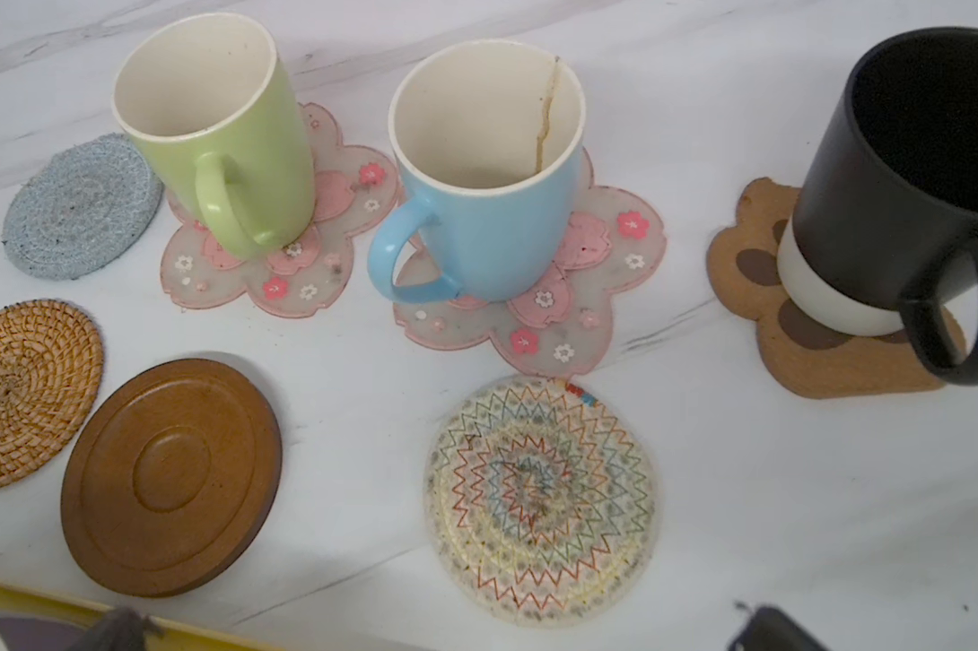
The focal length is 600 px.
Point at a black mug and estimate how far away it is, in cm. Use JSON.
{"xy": [948, 163], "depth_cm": 26.6}
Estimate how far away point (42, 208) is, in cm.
39.9
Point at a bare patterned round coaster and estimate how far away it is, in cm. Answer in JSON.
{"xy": [537, 492], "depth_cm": 27.5}
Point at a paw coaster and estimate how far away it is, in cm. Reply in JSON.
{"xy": [739, 257], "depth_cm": 31.7}
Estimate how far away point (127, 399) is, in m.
0.32
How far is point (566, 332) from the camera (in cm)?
31.5
